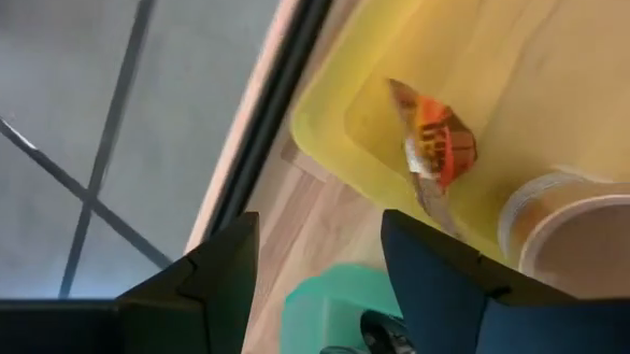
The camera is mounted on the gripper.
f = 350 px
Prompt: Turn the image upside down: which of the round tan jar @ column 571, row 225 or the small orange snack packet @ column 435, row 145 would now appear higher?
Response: The round tan jar.

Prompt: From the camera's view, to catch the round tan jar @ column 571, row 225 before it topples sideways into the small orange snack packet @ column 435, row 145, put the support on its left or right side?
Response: Left.

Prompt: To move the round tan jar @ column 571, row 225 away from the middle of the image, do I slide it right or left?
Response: Right.

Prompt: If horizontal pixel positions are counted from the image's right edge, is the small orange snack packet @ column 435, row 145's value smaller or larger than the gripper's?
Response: Smaller.

